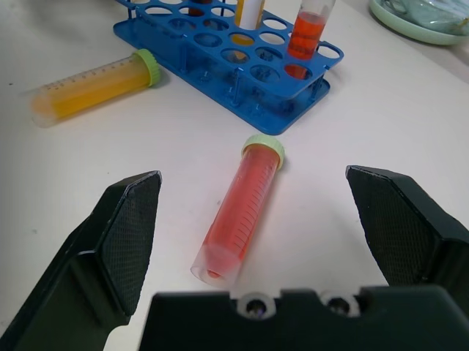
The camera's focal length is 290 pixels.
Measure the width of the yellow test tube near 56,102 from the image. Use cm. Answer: 3.0
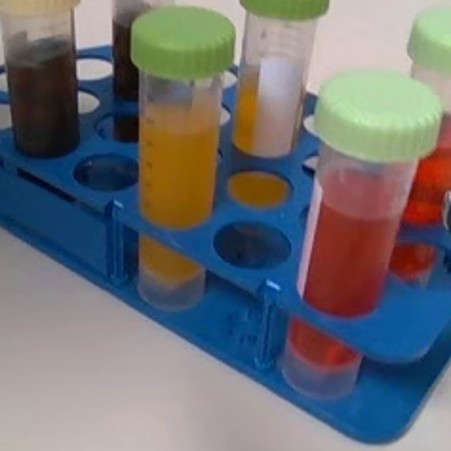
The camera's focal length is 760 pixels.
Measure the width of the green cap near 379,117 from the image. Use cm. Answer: 3.4
